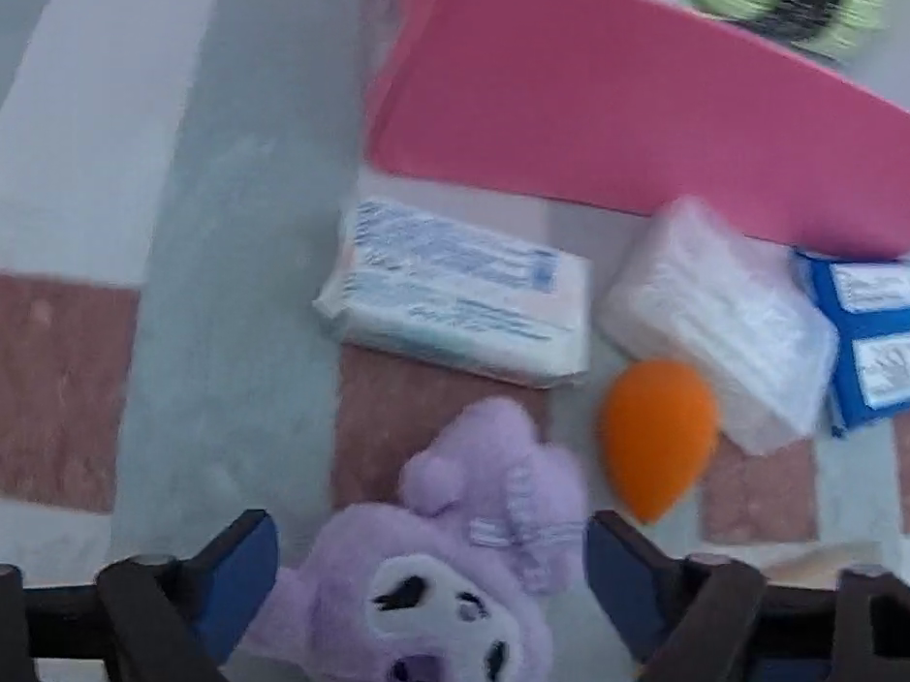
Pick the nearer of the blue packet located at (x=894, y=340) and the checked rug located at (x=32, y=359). The checked rug.
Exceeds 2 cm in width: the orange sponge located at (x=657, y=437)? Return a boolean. True
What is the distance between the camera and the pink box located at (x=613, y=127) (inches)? 8.5 in.
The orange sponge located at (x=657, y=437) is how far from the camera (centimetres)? 21.9 cm.
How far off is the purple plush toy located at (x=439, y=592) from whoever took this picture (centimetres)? 15.7 cm.
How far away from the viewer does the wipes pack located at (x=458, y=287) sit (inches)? 8.6 in.
